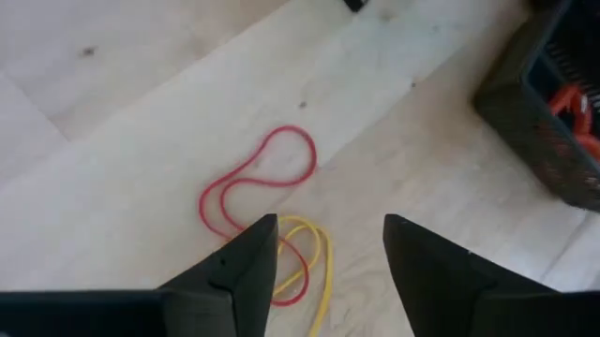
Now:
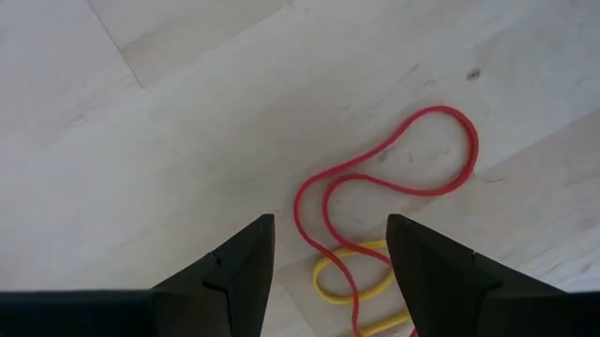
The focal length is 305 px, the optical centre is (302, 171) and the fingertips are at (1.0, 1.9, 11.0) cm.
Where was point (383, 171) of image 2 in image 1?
[258, 174]
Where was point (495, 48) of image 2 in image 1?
[311, 88]
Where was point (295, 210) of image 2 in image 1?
[201, 210]
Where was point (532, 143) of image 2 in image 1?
[349, 141]
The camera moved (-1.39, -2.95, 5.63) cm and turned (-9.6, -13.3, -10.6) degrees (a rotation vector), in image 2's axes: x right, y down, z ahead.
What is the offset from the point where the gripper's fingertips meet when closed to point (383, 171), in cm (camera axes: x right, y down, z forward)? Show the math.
Match in image 1: (258, 174)
Lens distortion: small
Corrected for the turn = (258, 174) rotated by (9.6, 13.3, 10.6) degrees = (334, 121)
Shift in y = 121 - 171 = -50 px
Pixels from centre = 121 - 171 = -50 px
Depth = (focal length · move down - pixels from centre · move ahead) / shift = (305 · (-2.95) - (-50) · 5.63) / (-50) = (-899.75 - (-281.5)) / (-50) = -618.25 / (-50) = 12.4 cm
Right of the camera = (x - centre x) · depth / focal length = (383 - 302) · 12.4 / 305 = 3.3 cm
Down from the camera = (y - centre y) · depth / focal length = (171 - 171) · 12.4 / 305 = 0.0 cm
Offset = (right, down, depth) - fingertips = (3.3, 0.0, 12.4) - (1.0, 1.9, 11.0) = (2.3, -1.9, 1.4) cm
Between the fingers? no
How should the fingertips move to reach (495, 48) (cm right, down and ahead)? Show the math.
Match in image 1: (311, 88)
Lens distortion: small
Corrected for the turn = (311, 88) rotated by (9.6, 13.3, 10.6) degrees = (409, 36)
Shift in x = 409 - 495 = -86 px
Pixels from centre = 409 - 302 = 107 px
Depth = (focal length · move right - pixels from centre · move ahead) / shift = (305 · (-1.39) - 107 · 5.63) / (-86) = (-423.95 - 602.41) / (-86) = -1026.36 / (-86) = 11.9 cm
Right of the camera = (x - centre x) · depth / focal length = (495 - 302) · 11.9 / 305 = 7.5 cm
Down from the camera = (y - centre y) · depth / focal length = (48 - 171) · 11.9 / 305 = -4.8 cm
Offset = (right, down, depth) - fingertips = (7.5, -4.8, 11.9) - (1.0, 1.9, 11.0) = (6.5, -6.7, 0.9) cm
Between the fingers? no
